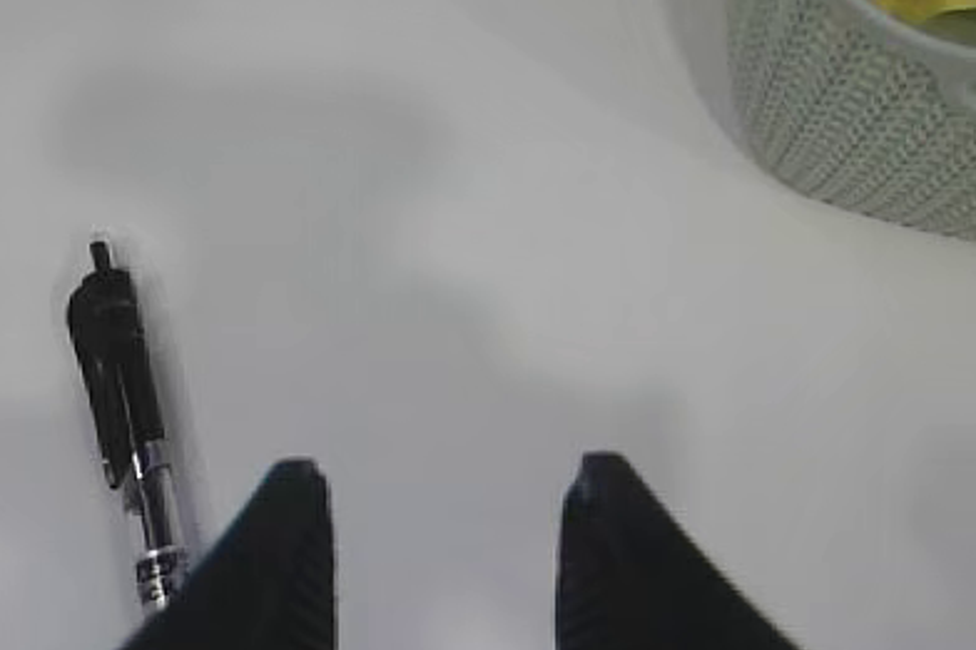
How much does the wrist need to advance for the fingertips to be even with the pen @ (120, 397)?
about 135 mm
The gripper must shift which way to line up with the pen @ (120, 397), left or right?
left
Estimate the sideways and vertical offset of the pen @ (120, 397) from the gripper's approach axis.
left: 69 mm, then down: 72 mm
